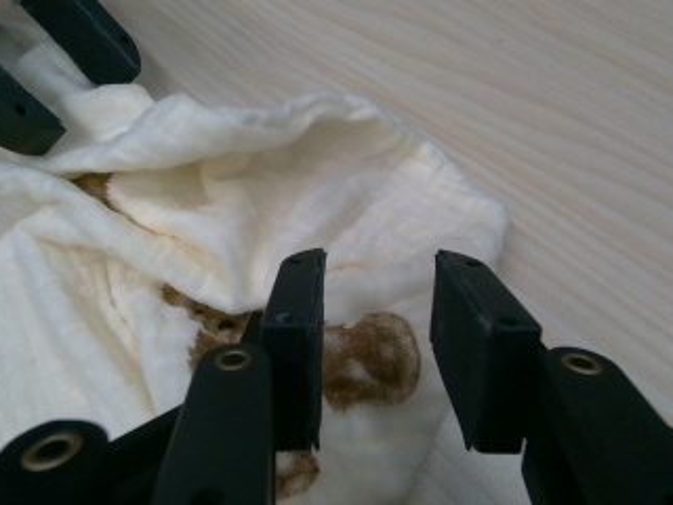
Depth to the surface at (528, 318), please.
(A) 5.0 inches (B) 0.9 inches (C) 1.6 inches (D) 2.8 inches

D

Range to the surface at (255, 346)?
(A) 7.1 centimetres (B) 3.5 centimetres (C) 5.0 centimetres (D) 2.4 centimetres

A

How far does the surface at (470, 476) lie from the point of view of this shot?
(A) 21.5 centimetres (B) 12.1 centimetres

B

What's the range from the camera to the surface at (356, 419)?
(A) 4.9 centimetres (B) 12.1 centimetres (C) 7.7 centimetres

B

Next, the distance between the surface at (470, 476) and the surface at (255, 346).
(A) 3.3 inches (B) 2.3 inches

A

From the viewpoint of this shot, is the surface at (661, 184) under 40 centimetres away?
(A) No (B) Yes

B

